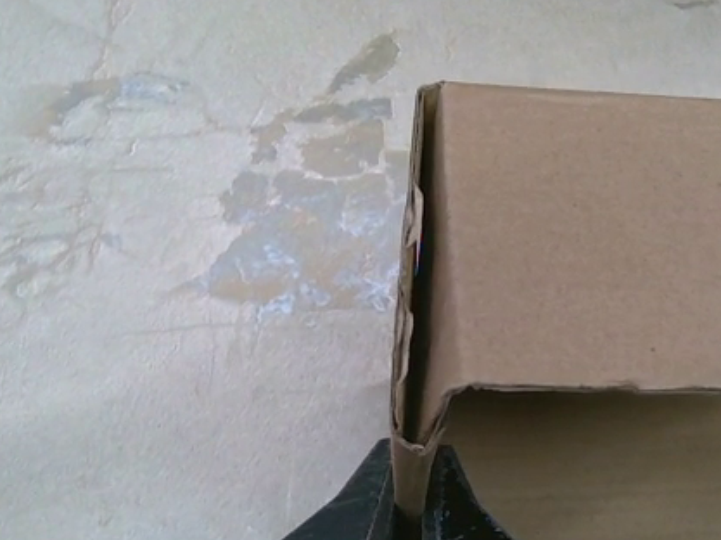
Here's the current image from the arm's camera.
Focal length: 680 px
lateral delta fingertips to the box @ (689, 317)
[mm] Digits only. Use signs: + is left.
-39
